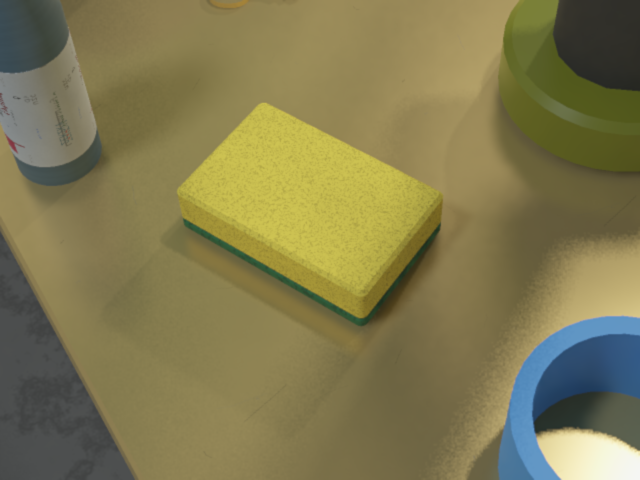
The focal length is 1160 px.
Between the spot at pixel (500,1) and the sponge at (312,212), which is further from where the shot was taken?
the spot at pixel (500,1)
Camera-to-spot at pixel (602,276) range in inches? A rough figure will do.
roughly 21in
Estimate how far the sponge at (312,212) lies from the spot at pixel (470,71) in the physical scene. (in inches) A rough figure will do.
roughly 6in
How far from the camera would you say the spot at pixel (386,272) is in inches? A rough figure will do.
roughly 20in
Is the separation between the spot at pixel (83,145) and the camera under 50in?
yes
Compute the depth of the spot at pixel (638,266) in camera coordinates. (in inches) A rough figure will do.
roughly 21in
